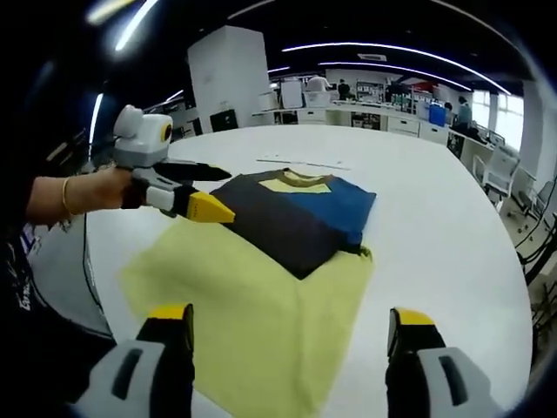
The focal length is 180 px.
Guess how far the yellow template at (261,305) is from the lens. Around 18.7 centimeters
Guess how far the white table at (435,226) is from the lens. Around 24.2 centimeters
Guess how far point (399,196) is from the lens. Around 32.1 centimeters
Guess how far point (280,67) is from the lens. Around 446.9 centimeters
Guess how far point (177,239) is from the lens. Around 28.9 centimeters
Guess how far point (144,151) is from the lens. Around 14.7 centimeters
